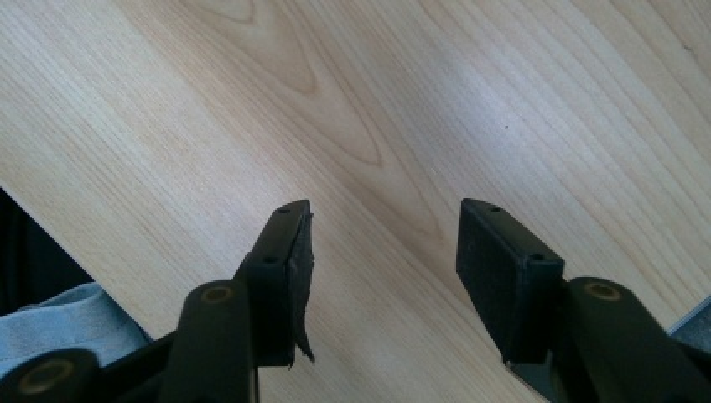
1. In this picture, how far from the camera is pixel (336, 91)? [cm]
Roughly 14.7 centimetres from the viewpoint.
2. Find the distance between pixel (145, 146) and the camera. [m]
That's 0.145 metres.
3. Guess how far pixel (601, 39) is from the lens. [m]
0.150 metres, roughly.
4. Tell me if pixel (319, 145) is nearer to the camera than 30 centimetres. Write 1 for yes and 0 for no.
1
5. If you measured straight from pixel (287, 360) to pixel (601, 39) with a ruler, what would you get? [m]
About 0.171 metres apart.
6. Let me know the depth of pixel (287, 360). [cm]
The depth is 7.5 centimetres.
